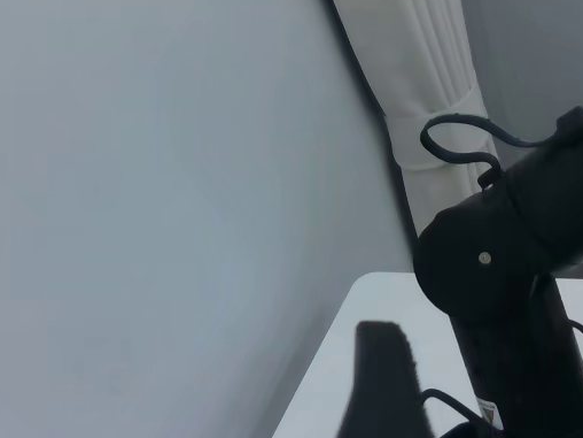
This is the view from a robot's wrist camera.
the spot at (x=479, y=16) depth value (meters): 1.311
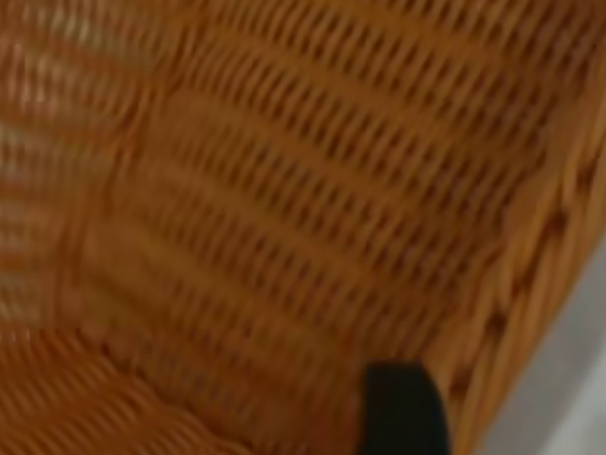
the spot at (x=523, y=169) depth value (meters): 0.303
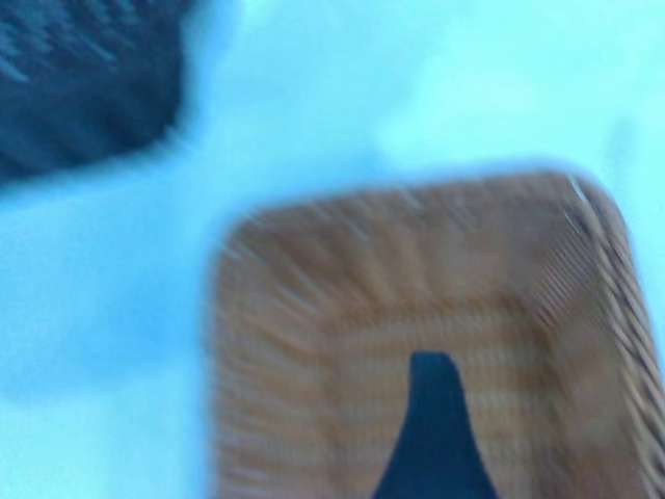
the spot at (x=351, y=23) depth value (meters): 0.446
